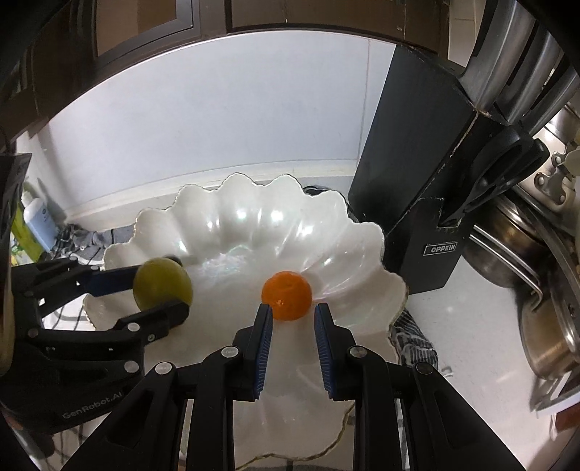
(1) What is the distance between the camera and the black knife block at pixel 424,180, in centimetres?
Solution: Somewhere near 12.9 centimetres.
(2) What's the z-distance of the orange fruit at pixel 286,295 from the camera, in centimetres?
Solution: It's 18.2 centimetres away.
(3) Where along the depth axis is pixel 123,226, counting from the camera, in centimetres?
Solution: The depth is 30.8 centimetres.
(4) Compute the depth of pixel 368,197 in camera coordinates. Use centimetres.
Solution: Roughly 23.0 centimetres.
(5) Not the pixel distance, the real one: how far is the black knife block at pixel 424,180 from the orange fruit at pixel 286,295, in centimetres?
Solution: Looks like 13.8 centimetres.
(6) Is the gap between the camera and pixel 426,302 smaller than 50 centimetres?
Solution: Yes.
